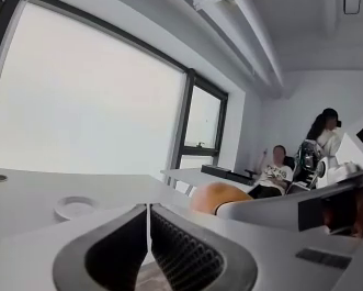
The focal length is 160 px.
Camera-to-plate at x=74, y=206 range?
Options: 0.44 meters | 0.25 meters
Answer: 0.44 meters
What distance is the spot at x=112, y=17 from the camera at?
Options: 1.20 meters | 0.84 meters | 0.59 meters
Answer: 0.84 meters
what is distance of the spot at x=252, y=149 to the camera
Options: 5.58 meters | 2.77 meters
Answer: 2.77 meters
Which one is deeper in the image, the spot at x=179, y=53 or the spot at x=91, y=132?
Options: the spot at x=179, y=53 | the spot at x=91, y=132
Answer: the spot at x=179, y=53
